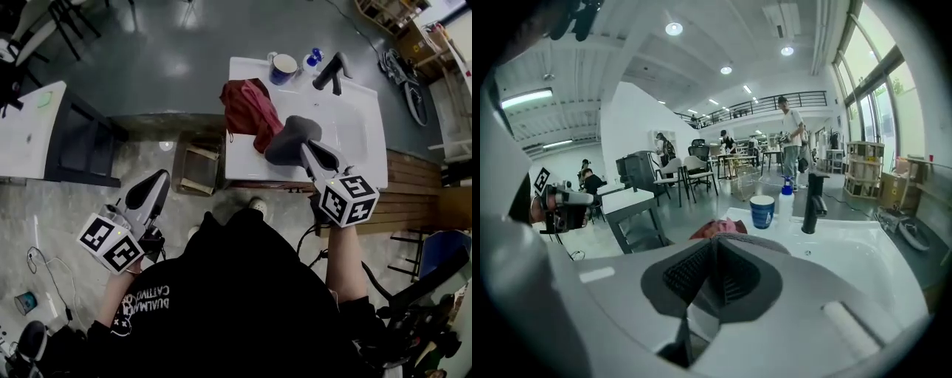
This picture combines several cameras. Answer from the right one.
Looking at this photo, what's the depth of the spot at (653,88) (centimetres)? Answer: About 512.3 centimetres
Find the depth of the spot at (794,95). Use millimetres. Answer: About 4032 millimetres
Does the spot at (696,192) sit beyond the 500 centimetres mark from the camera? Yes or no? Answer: No
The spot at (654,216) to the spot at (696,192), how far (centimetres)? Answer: About 152.0 centimetres
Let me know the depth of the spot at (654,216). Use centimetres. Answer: About 86.1 centimetres
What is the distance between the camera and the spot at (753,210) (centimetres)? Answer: About 32.9 centimetres
